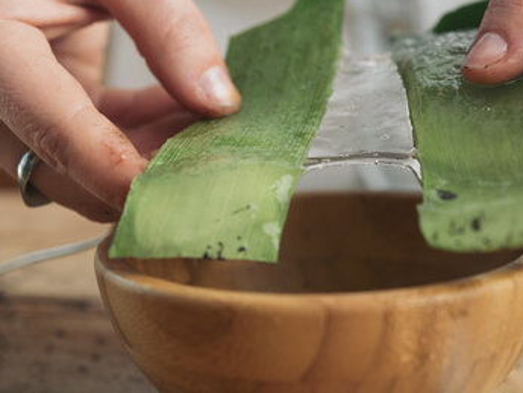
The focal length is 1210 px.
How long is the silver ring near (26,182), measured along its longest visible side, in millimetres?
21

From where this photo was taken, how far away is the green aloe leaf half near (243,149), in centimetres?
40.0

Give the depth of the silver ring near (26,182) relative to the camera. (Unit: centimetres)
47.2

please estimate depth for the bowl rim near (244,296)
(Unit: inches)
13.8

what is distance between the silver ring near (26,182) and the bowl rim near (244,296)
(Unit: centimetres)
15.6

